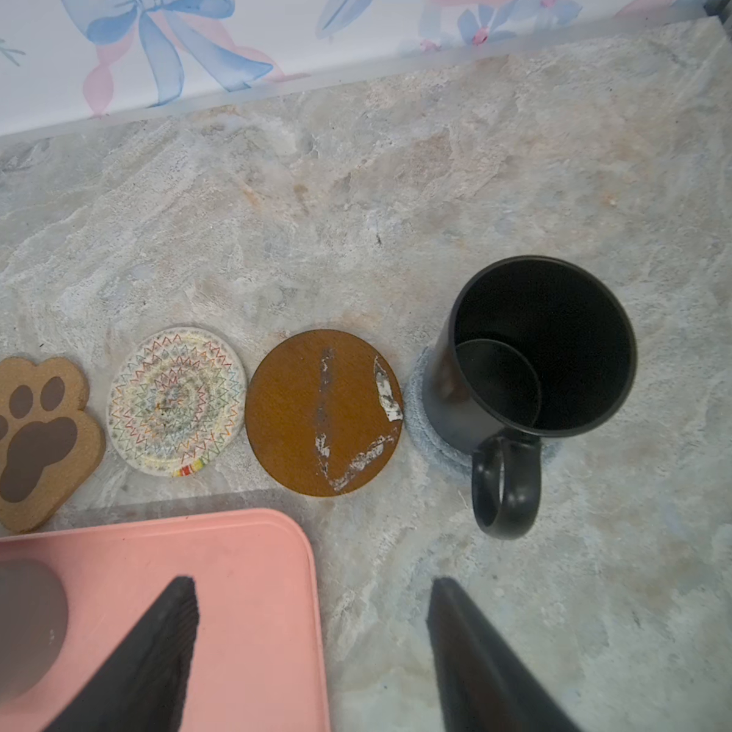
Input: How far is the black cup at (532, 359) from my fingertips, in mm?
Output: 231 millimeters
Input: The brown round at (320, 425) sideways from the fingers: how far, in mm?
Output: 9 millimeters right
Input: Is the paw-print at (27, 455) on the gripper's right or left side?
Output: left
Input: Along the approach vector, what's the offset from the TCP to the paw-print at (27, 455), in mm?
Output: 184 millimeters
Input: What depth would a depth sensor at the camera report for the brown round at (320, 425), in mm?
Output: 278 millimeters
